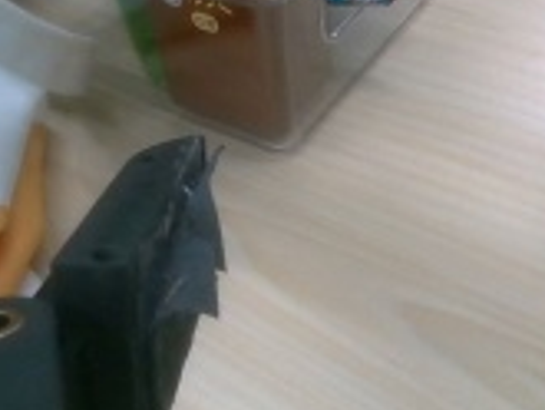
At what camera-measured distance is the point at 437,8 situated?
0.372m

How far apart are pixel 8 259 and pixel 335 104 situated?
6.09 inches

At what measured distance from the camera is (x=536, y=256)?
261 mm

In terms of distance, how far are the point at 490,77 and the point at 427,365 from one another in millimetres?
154

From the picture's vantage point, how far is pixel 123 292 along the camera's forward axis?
0.232 ft

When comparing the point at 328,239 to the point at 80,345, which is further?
the point at 328,239

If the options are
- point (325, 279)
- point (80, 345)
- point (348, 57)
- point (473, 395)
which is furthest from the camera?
point (348, 57)

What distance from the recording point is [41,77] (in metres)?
0.271

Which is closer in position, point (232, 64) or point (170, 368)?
point (170, 368)

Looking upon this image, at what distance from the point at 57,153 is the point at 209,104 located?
71 mm

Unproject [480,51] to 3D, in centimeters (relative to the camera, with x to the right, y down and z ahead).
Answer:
(10.3, -7.6, 34.4)

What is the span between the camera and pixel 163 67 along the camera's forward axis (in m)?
0.309

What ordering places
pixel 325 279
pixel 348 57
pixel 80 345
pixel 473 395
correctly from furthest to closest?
1. pixel 348 57
2. pixel 325 279
3. pixel 473 395
4. pixel 80 345

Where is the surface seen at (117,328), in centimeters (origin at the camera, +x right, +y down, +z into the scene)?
(-1.5, 1.2, 7.2)

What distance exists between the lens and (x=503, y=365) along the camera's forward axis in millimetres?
234

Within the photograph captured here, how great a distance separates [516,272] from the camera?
10.12 inches

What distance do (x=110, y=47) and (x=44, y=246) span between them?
9.9cm

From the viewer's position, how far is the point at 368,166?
29.9 cm

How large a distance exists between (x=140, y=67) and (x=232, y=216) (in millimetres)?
90

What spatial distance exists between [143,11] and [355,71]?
0.104 meters

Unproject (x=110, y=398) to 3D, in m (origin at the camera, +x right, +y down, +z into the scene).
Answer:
(-0.016, 0.019, 0.075)

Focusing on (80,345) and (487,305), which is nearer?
(80,345)

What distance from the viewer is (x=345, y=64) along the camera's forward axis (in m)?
0.321
